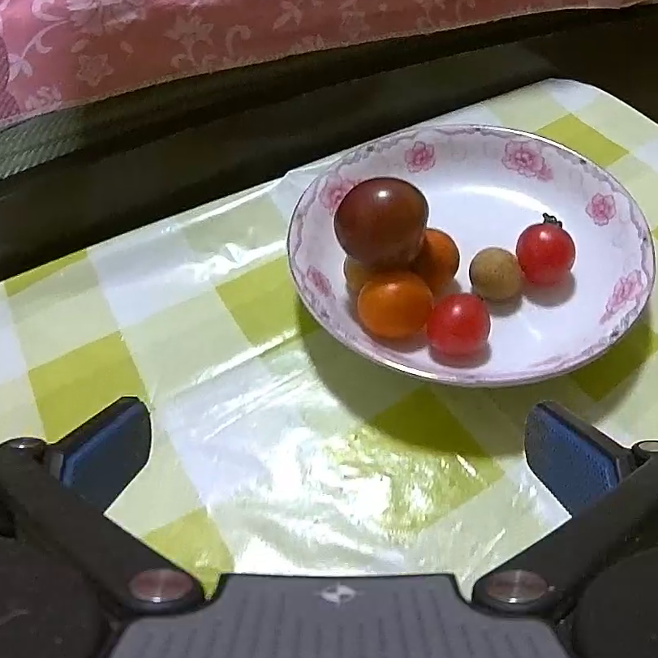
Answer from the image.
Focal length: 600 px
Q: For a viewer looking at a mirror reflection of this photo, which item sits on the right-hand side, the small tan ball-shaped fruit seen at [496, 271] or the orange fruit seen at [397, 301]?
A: The orange fruit
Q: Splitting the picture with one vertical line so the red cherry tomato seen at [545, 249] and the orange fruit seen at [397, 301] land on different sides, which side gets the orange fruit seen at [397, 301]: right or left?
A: Left
